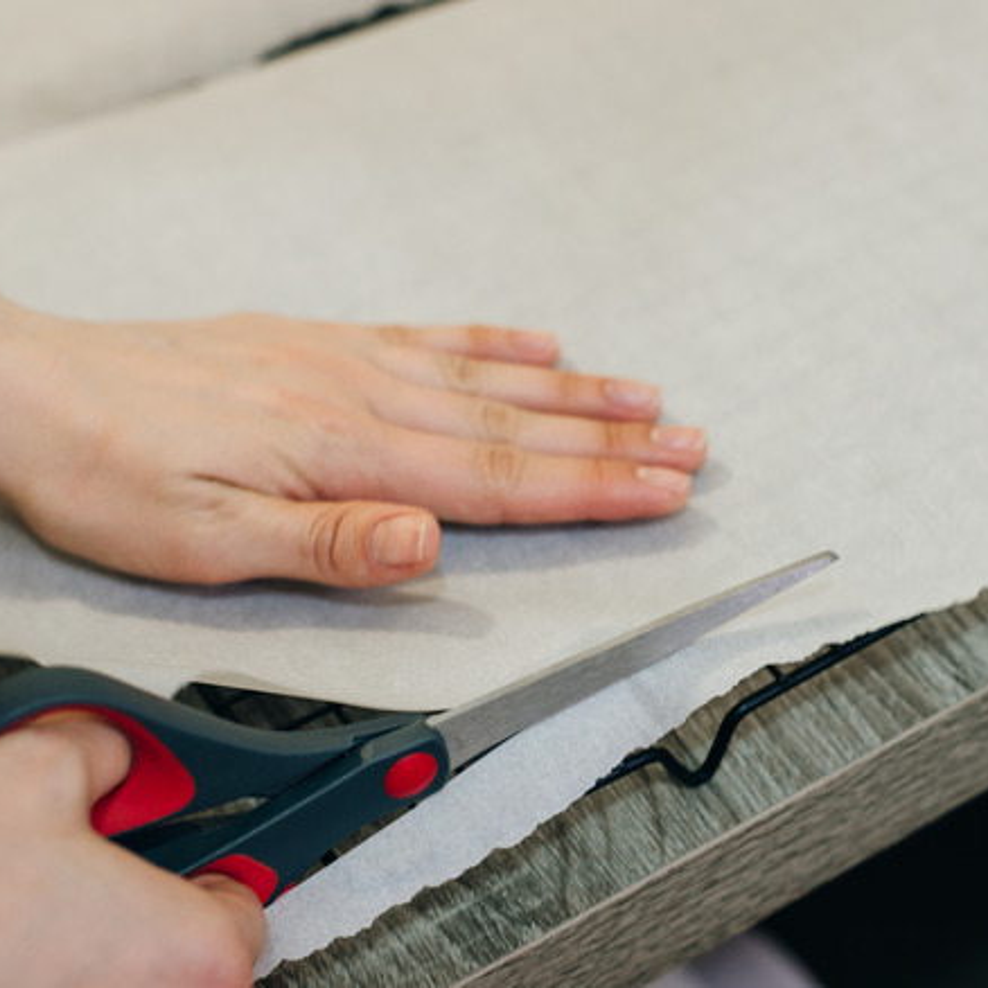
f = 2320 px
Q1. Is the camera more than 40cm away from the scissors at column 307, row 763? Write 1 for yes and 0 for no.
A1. 1

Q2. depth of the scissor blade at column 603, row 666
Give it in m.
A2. 0.512m

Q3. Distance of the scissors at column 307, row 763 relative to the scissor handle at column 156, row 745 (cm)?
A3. 3.2cm

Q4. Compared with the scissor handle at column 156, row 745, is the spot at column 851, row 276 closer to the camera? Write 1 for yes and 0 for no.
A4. 0

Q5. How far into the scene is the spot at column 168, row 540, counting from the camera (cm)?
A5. 53.4cm

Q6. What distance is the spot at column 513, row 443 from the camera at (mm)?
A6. 573mm

